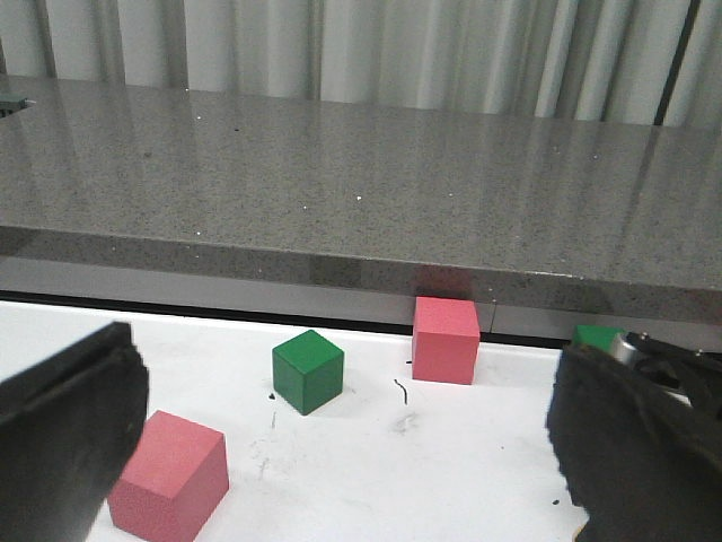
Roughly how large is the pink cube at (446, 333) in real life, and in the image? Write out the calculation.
Actual span ≈ 8.1 cm
Endpoints: (441, 380), (450, 299)
Apparent span = √((450 - 441)² + (380 - 299)²) = 81 px
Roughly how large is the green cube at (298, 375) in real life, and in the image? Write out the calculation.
Actual span ≈ 7.2 cm
Endpoints: (276, 390), (340, 349)
Apparent span = √((340 - 276)² + (390 - 349)²) = 76 px
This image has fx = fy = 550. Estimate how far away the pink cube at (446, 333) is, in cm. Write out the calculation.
Depth = focal length · actual span / apparent span = 550 · 8.1 / 81 = 55.0 cm
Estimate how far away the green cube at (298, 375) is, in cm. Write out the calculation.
Depth = focal length · actual span / apparent span = 550 · 7.2 / 76 = 52.1 cm
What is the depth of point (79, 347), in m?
0.079
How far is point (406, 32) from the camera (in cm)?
108.9
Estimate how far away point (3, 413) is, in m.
0.064
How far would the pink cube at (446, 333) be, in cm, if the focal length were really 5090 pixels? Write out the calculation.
Depth = focal length · actual span / apparent span = 5090 · 8.1 / 81 = 509.0 cm
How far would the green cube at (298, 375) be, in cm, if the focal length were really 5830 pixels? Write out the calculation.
Depth = focal length · actual span / apparent span = 5830 · 7.2 / 76 = 552.3 cm
